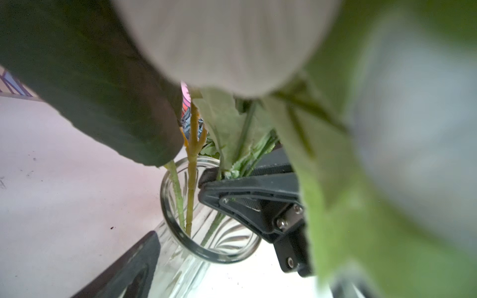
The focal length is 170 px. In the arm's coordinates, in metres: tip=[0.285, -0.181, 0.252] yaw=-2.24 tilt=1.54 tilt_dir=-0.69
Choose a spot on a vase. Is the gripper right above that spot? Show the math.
Vase: at (176, 265)
Where the gripper would land: below the image
Error right in the image ≈ 0.018 m
Error up in the image ≈ 0.096 m
Image right, in the arm's axes = (cos(yaw), sin(yaw)) = (cos(-2.24), sin(-2.24)) = (-0.620, -0.784)
Image up, in the arm's axes = (-sin(yaw), cos(yaw)) = (0.784, -0.620)
Move = error right × image right + error up × image up = 0.018 × (-0.620, -0.784) + 0.096 × (0.784, -0.620) = (0.064, -0.074) m
New position = tip + move = (0.285, -0.181) + (0.064, -0.074) = (0.349, -0.255) m
Distance to move = √(0.064² + (-0.074)²) = 0.098 m
Lined up (within 0.02 m)? 0.098 ≥ 0.02, so no
